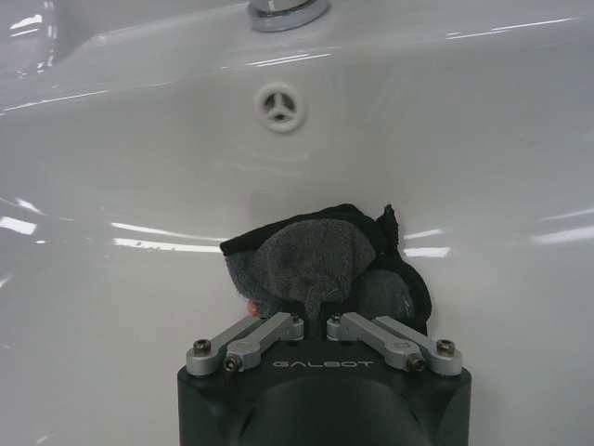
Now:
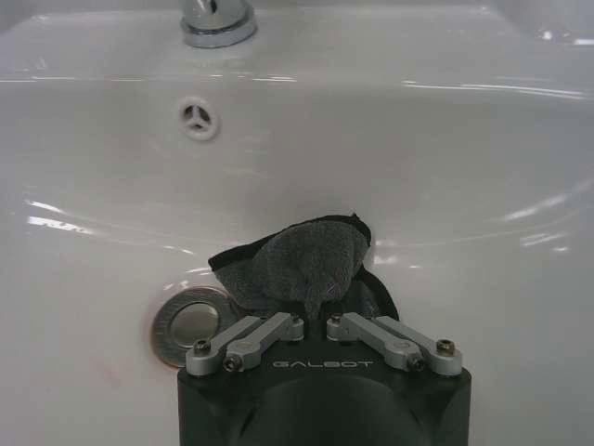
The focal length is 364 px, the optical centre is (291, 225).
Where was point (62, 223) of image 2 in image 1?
[141, 239]
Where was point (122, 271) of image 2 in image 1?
[209, 283]
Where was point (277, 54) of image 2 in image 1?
[359, 25]
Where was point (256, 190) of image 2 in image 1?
[346, 178]
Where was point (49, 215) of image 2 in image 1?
[128, 232]
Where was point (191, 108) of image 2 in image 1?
[273, 96]
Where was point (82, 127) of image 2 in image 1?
[155, 136]
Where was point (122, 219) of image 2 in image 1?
[201, 228]
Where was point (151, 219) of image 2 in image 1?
[232, 225]
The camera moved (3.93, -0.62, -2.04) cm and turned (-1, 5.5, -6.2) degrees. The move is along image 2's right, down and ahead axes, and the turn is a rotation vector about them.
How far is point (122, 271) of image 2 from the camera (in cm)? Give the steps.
Same point in image 1: (209, 283)
Lens distortion: small
Without the rotation = (209, 283) rotated by (1, -5.5, 6.2) degrees = (166, 267)
Parallax in x = 166 - 122 = 44 px
Pixels from centre = 166 - 291 = -125 px
Depth = (focal length * move right - pixels from centre * move ahead) / parallax = (364 * 3.93 - (-125) * (-2.04)) / 44 = (1430.52 - 255) / 44 = 1175.52 / 44 = 26.7 cm
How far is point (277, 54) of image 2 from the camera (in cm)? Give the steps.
Same point in image 1: (359, 25)
Lens distortion: small
Without the rotation = (359, 25) rotated by (1, -5.5, 6.2) degrees = (345, 27)
Parallax in x = 345 - 277 = 68 px
Pixels from centre = 345 - 291 = 54 px
Depth = (focal length * move right - pixels from centre * move ahead) / parallax = (364 * 3.93 - 54 * (-2.04)) / 68 = (1430.52 - (-110.16)) / 68 = 1540.68 / 68 = 22.7 cm
